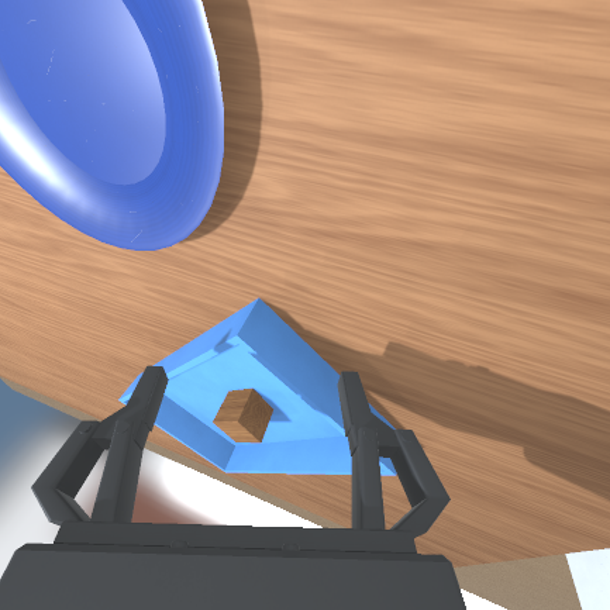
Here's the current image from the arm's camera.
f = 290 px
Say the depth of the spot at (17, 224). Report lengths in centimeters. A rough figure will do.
18 cm.
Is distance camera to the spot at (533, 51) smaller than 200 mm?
Yes.
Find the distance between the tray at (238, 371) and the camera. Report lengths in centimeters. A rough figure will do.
23 cm.
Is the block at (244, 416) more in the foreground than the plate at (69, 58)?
No.
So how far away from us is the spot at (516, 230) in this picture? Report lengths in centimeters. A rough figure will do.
12 cm.
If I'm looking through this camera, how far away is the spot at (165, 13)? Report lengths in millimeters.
84 mm.
